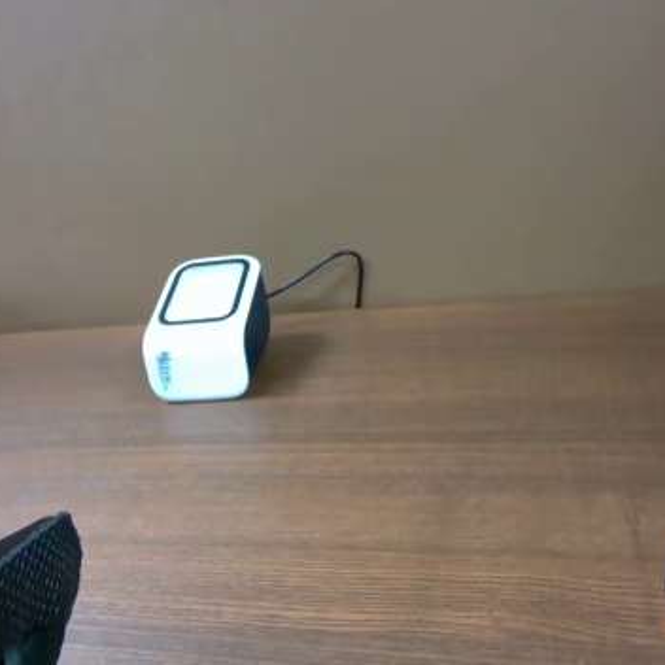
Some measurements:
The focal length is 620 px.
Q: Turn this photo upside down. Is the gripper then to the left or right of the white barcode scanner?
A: Left.
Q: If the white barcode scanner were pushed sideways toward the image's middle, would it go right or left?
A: Right.
